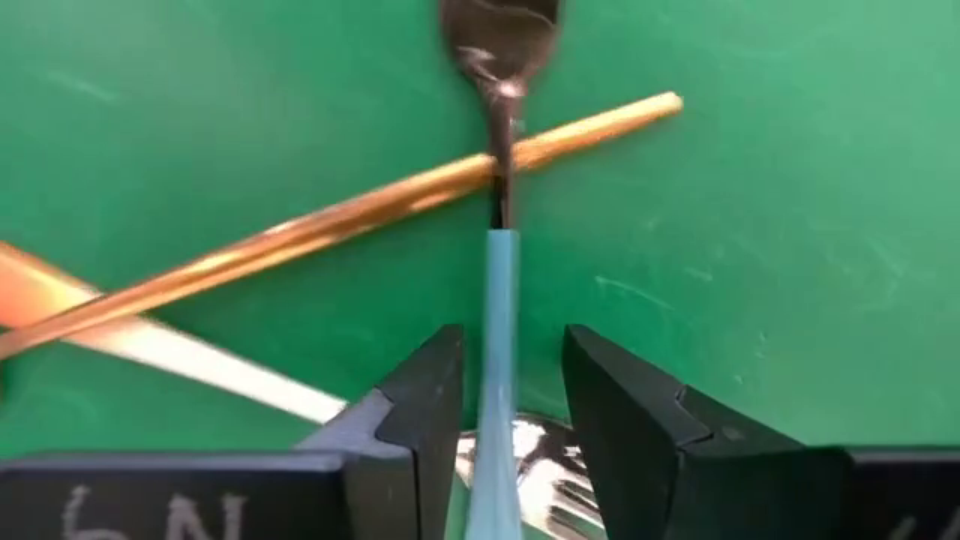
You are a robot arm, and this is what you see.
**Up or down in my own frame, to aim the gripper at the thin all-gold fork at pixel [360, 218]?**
up

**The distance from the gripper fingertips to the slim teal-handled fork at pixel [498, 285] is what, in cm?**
1.6

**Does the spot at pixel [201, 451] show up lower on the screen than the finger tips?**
yes

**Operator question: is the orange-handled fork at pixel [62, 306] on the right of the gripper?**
no

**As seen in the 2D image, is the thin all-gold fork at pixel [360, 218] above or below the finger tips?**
above

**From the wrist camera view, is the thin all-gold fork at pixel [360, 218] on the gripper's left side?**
yes

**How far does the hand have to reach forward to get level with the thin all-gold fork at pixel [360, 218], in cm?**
0.7

